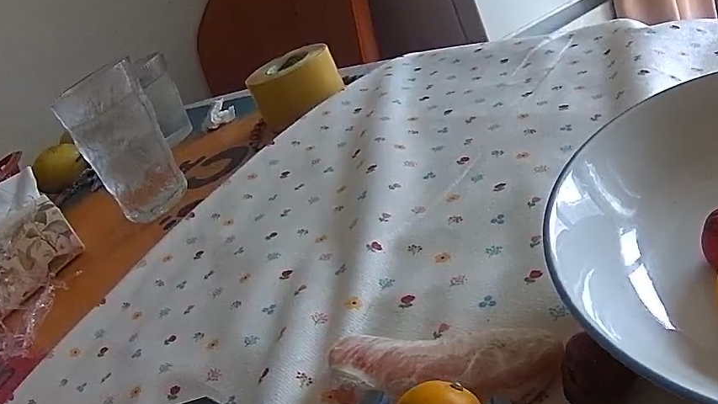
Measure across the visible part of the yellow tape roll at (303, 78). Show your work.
Physical size: about 7.7 cm
Opposite edges: (257, 106), (335, 64)
Size in pixels = sqrt((335 - 257)^2 + (106 - 64)^2) = 89 px
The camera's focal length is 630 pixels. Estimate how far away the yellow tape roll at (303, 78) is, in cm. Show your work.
Distance from the camera = focal length * physical size / size in pixels = 630 * 7.7 / 89 = 54.5 cm
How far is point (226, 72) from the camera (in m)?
1.22
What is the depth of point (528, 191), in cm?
31.2
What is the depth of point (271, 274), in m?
0.33
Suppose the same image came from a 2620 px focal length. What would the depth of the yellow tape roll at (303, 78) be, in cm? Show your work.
Distance from the camera = focal length * physical size / size in pixels = 2620 * 7.7 / 89 = 226.7 cm
